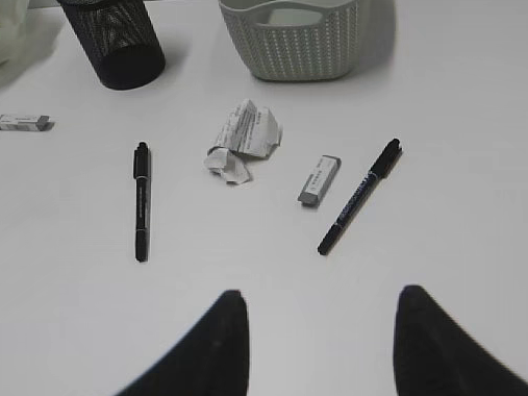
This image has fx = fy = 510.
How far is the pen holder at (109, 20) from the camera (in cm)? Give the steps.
Actual span ≈ 7.4 cm
Edge pixels: (83, 46), (146, 12)
Span in pixels = √((146 − 83)² + (46 − 12)²) = 72 px
Distance = focal length × actual span ÷ span in pixels = 510 × 7.4 ÷ 72 = 52.4 cm
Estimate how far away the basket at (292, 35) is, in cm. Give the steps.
Actual span ≈ 12.9 cm
Edge pixels: (231, 35), (362, 35)
Span in pixels = 362 − 231 = 131 px
Distance = focal length × actual span ÷ span in pixels = 510 × 12.9 ÷ 131 = 50.2 cm
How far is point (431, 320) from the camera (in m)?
0.099
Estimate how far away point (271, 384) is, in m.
0.346
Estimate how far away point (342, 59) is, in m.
0.520
